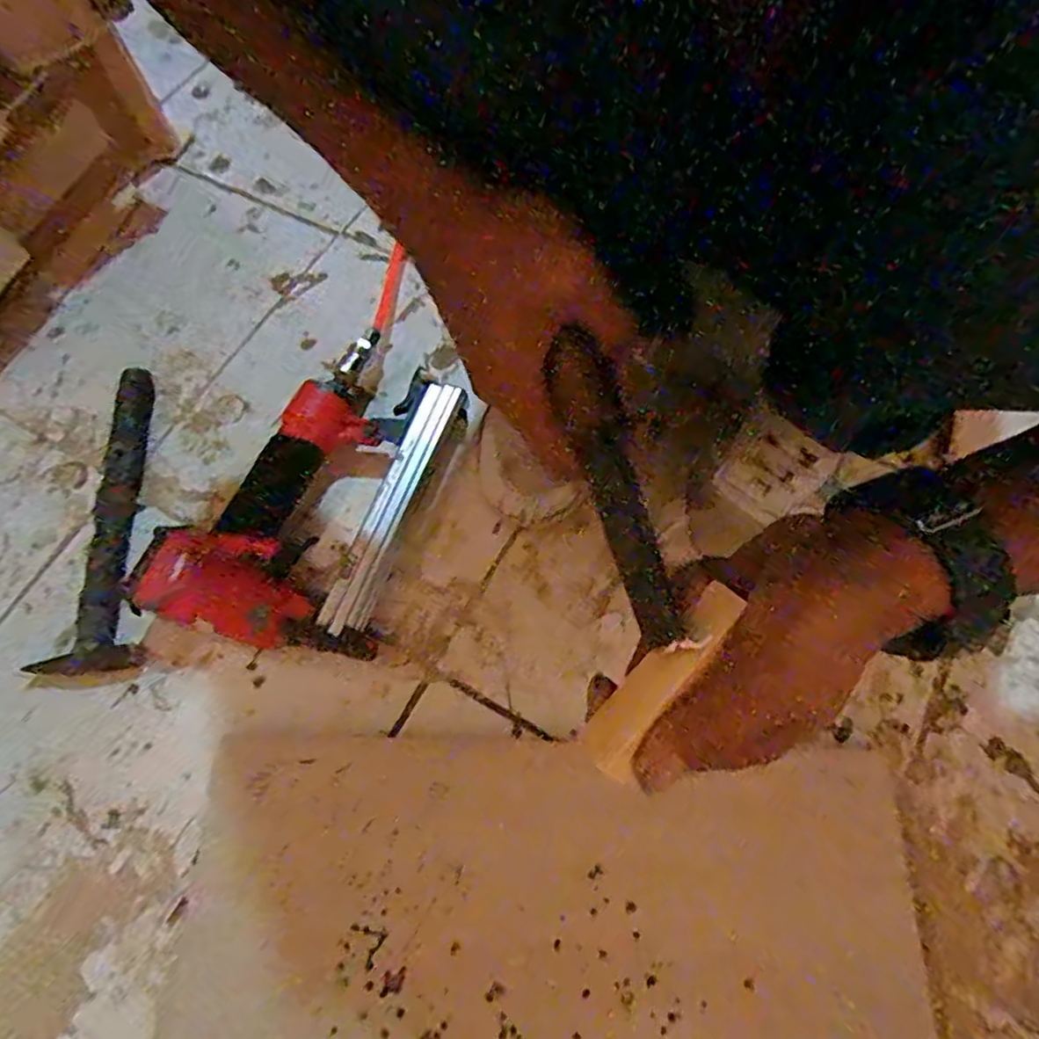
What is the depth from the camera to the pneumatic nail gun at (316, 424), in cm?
48.6
